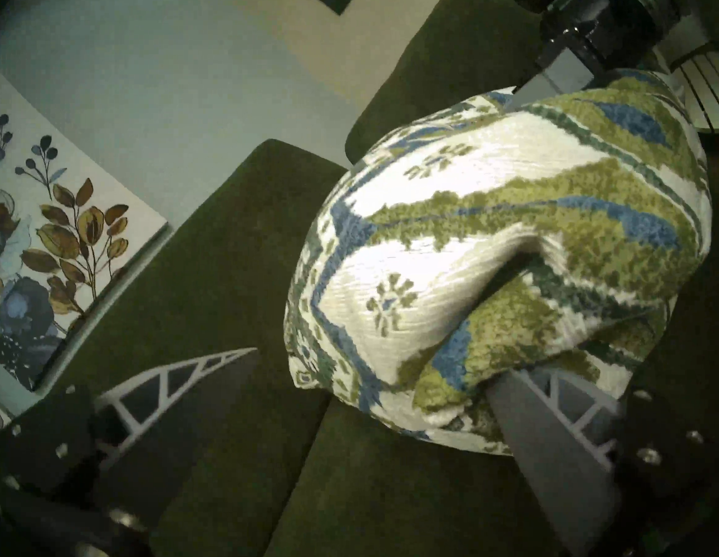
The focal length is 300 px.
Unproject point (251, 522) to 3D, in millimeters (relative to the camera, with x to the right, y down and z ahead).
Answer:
(-157, 357, 383)

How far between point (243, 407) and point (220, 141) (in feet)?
3.35

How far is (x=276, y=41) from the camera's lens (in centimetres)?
141.6

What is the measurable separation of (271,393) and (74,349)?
62.7 centimetres

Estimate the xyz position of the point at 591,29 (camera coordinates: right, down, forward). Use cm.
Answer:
(14.0, -14.8, 13.3)

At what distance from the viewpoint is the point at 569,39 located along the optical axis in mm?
142

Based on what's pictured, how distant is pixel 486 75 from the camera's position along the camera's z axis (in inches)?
17.08

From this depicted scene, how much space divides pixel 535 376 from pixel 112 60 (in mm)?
1543

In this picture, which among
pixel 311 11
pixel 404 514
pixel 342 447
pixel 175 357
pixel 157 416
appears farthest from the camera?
pixel 311 11

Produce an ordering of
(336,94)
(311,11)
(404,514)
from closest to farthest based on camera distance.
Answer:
(404,514)
(311,11)
(336,94)

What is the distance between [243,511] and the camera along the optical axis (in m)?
0.38

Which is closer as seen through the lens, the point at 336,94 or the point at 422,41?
the point at 422,41

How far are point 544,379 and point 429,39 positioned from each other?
62.5 centimetres

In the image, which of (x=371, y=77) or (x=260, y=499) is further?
(x=371, y=77)

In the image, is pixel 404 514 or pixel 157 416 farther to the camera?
pixel 404 514

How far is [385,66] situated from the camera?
1378mm

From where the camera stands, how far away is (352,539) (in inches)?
10.70

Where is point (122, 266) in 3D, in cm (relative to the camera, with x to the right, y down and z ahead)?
(-66.9, -3.1, 76.2)

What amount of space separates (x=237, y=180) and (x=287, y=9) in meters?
1.25

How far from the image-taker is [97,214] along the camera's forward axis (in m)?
0.75

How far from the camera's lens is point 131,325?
0.47 meters

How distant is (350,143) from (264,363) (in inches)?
20.29

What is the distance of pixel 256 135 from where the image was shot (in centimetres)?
118.5
